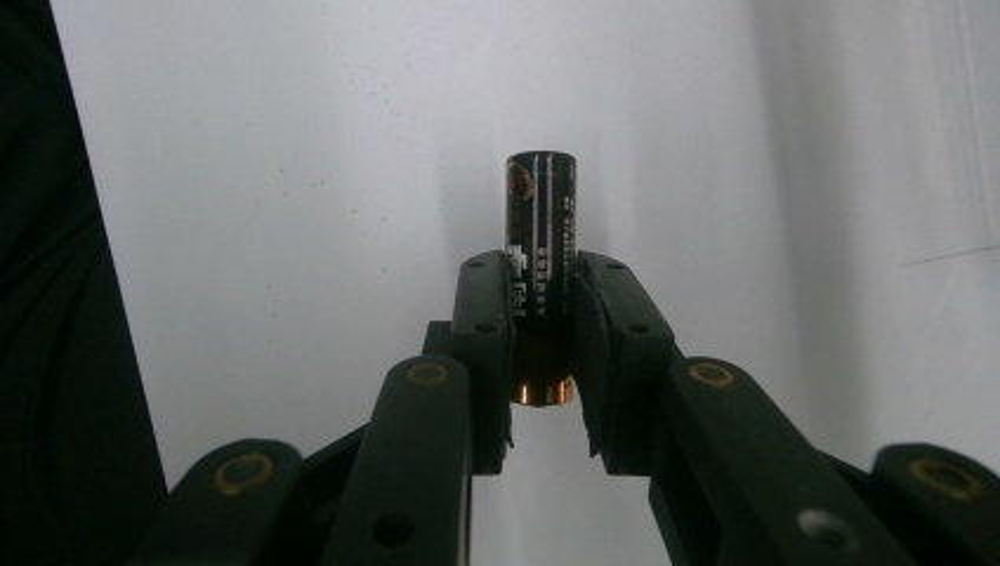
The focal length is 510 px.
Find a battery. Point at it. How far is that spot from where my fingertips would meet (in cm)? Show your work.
Where the fingertips would meet: at (539, 312), depth ≈ 11.2 cm
Battery: at (538, 170), depth ≈ 9.7 cm
Ahead = object depth - fingertip depth = 9.7 - 11.2 = -1.5 cm
Right of the fingertips ≈ -0.1 cm
Down from the fingertips ≈ -2.8 cm
Straight-line distance = √(ahead² + right² + down²) = √((-1.5)² + (-0.1)² + (-2.8)²) = 3.2 cm
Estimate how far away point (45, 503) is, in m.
0.223
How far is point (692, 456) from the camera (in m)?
0.064
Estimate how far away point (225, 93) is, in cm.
13.8
